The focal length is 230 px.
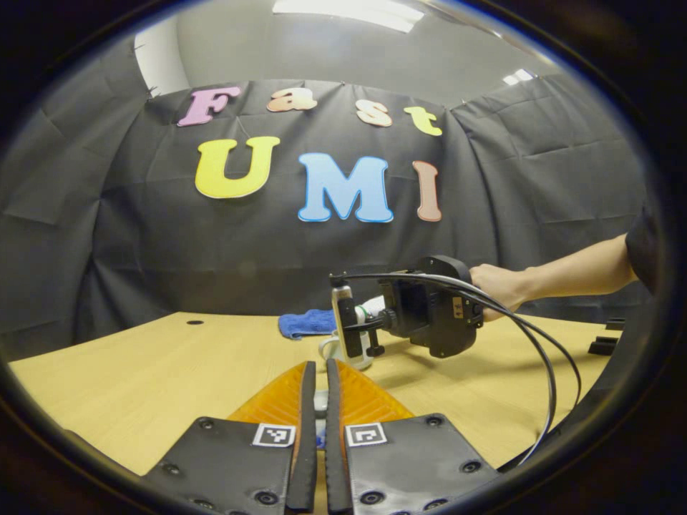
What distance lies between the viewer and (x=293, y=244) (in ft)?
2.596

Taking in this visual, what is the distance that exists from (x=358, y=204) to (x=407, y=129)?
588mm

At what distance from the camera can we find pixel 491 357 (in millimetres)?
333

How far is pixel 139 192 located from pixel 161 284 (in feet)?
1.473

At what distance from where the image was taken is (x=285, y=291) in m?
0.786

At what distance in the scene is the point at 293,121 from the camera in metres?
0.839

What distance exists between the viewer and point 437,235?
950 mm

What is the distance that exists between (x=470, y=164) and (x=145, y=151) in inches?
61.89

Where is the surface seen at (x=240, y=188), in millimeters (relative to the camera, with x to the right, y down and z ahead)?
(-364, -287, 743)

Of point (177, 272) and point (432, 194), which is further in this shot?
point (432, 194)

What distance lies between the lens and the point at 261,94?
0.821 metres

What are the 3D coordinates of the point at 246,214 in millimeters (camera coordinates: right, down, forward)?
(-338, -176, 752)

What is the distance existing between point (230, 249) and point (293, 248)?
0.743 feet

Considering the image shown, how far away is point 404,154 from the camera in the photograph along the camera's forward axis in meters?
0.938

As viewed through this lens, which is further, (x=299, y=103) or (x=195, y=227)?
(x=299, y=103)

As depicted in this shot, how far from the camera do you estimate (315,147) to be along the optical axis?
0.842 meters

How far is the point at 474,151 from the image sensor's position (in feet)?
3.296

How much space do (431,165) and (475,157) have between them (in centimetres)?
33.8

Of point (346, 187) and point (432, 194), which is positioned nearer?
point (346, 187)

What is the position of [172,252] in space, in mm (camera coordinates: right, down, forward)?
(-619, -23, 674)

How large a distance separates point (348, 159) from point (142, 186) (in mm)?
872
